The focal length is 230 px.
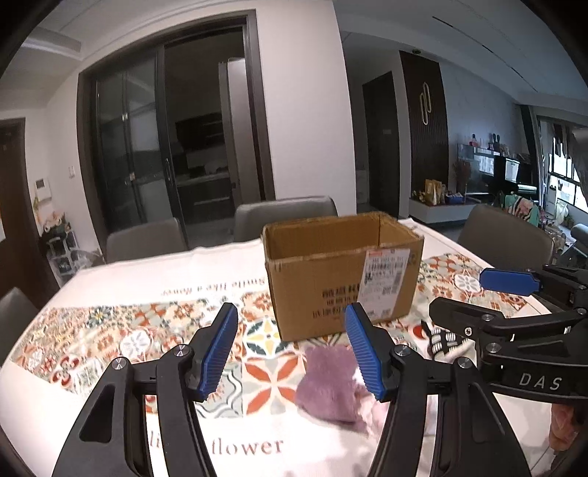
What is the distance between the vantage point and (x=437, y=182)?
6.873 ft

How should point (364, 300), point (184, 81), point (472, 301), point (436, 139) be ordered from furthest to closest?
point (184, 81) > point (436, 139) > point (472, 301) > point (364, 300)

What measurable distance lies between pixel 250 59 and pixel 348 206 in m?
1.289

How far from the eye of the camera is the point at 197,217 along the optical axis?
329.6 centimetres

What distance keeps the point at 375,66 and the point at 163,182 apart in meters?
3.131

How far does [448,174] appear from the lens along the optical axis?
2378mm

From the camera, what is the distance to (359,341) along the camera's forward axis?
3.70 inches

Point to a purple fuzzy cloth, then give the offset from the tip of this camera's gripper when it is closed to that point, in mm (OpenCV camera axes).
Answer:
(327, 385), offset (42, 123, 95)

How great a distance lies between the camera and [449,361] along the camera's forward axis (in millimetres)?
216

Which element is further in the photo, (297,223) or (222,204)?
(222,204)

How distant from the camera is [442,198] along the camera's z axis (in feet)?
7.107

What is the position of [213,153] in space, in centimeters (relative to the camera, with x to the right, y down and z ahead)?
(-123.0, -152.2, 318.8)

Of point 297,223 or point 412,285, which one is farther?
point 297,223

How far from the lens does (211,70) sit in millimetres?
2171

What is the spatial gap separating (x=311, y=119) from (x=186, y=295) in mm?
1343

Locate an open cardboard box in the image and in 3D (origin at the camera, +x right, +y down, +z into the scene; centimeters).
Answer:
[342, 272], at (6.7, 3.0, 29.3)

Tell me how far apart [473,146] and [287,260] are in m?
3.502

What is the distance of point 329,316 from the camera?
325mm

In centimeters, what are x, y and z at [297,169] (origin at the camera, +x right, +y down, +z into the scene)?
(4.4, -54.1, 146.4)

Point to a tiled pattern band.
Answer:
(110, 330)
